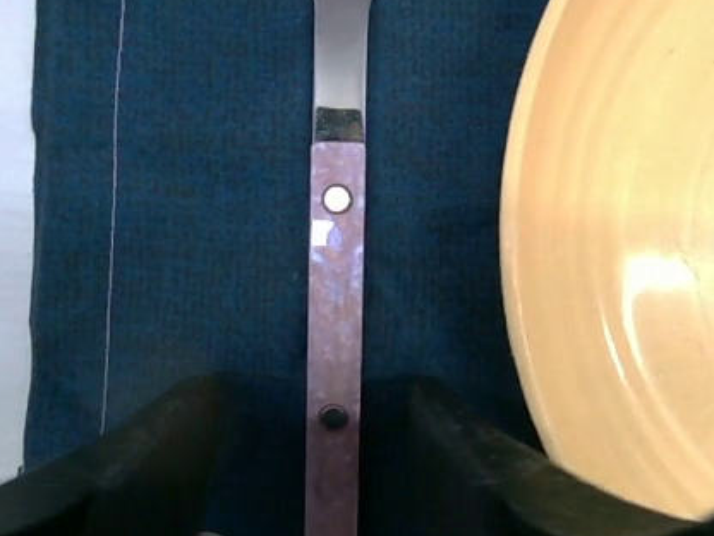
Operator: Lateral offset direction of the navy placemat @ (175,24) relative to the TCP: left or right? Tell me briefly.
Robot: Left!
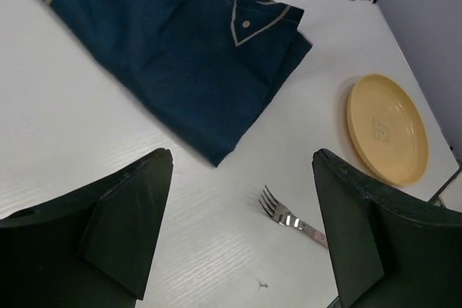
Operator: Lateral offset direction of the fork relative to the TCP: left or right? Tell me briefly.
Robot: Right!
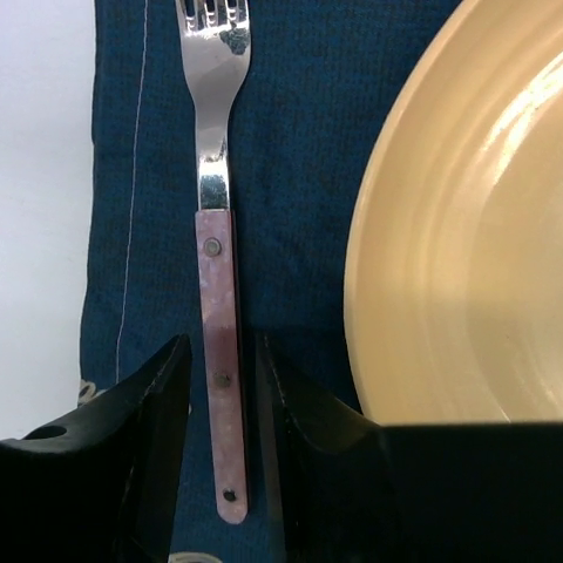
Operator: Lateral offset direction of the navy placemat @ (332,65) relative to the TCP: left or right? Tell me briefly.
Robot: Right!
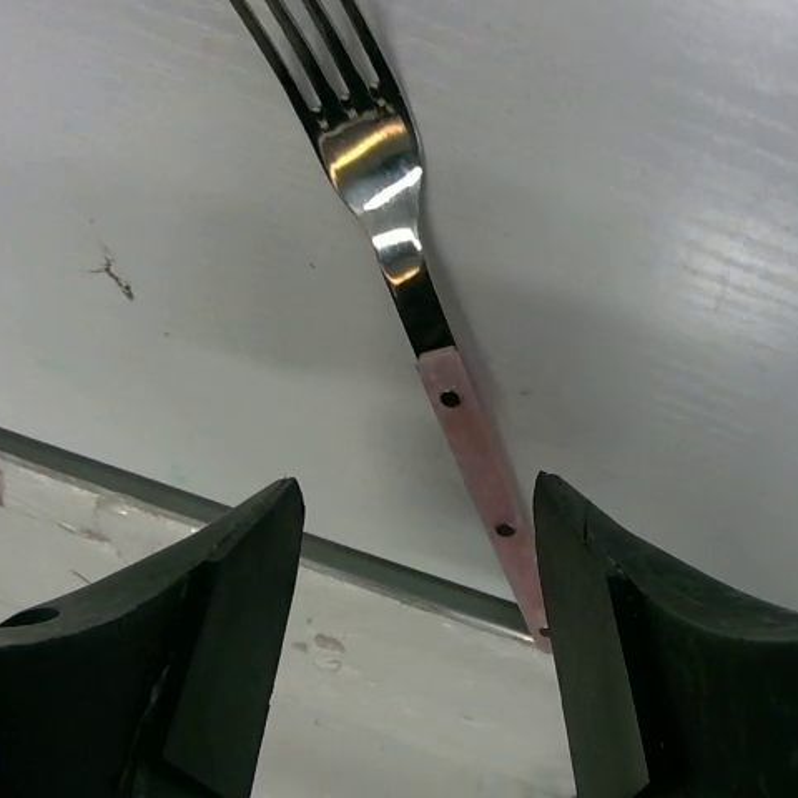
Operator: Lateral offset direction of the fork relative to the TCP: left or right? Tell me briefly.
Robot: Left!
